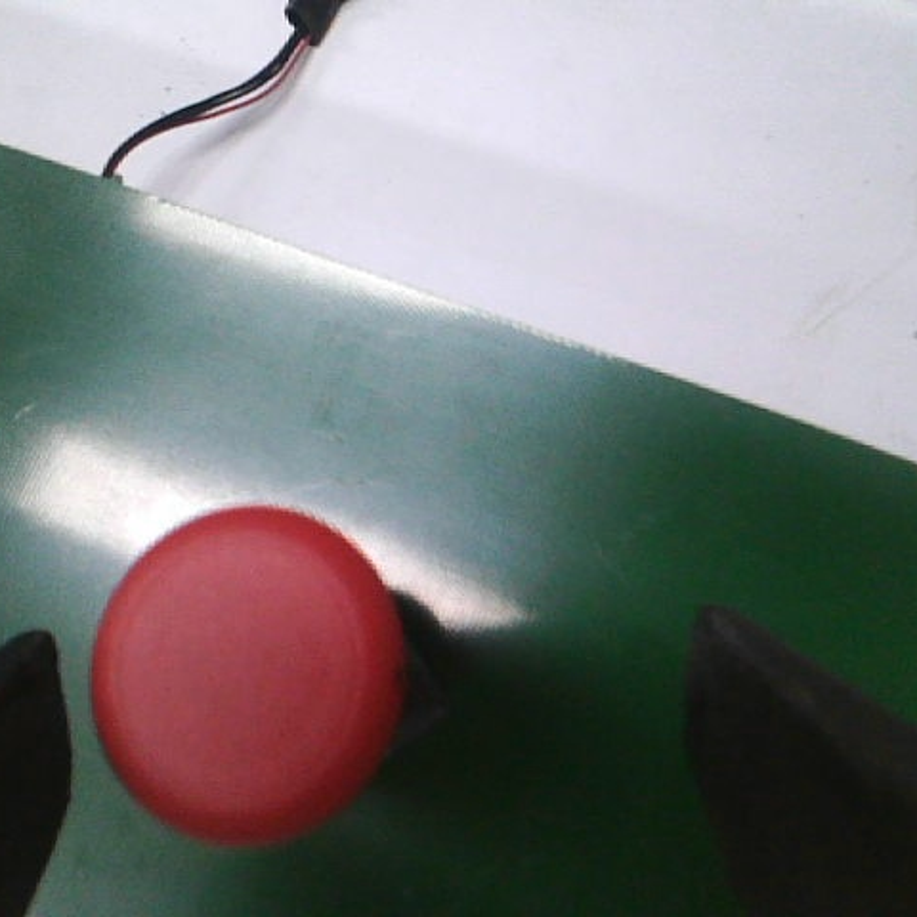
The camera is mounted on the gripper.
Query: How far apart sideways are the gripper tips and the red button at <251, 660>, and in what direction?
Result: Left by 1.6cm
